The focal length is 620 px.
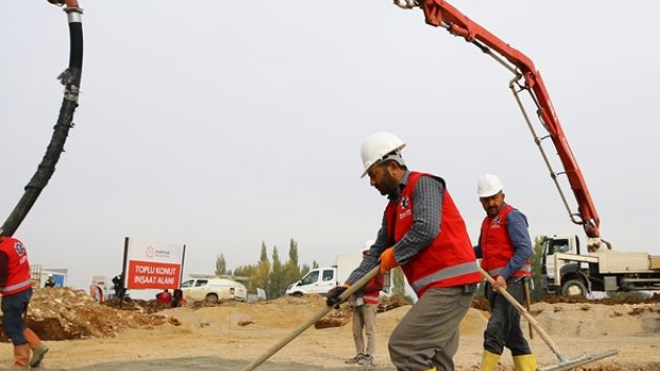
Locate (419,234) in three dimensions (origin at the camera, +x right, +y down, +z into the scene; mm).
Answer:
(497, 264, 3300)

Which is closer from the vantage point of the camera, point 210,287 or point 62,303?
point 62,303

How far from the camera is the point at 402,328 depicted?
3.28 m

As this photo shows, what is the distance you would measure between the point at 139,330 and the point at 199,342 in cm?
346

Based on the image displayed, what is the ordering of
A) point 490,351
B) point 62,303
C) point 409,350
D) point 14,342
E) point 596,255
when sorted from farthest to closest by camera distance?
point 596,255, point 62,303, point 14,342, point 490,351, point 409,350

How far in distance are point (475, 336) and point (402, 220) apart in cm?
1265

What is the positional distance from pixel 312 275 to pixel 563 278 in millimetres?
12427

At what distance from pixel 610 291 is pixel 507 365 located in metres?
13.6

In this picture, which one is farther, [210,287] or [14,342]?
[210,287]

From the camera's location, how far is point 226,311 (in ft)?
67.4

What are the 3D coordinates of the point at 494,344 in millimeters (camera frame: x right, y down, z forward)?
(1442, 1377, 5167)

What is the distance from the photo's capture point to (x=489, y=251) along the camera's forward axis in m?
5.63

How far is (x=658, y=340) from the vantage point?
12696 mm

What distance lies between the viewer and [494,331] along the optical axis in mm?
5211

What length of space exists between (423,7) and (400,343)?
10.7 m

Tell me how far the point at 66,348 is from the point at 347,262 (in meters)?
18.1

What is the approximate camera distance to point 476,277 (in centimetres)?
344

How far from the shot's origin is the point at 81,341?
1275 cm

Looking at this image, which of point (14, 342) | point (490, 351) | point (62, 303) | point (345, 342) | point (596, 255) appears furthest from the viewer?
point (596, 255)

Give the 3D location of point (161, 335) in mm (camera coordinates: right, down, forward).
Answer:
(-3718, 3428, 14670)

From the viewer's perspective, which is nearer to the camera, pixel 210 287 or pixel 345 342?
pixel 345 342

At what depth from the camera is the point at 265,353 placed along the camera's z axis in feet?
12.0

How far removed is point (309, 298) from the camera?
23468mm
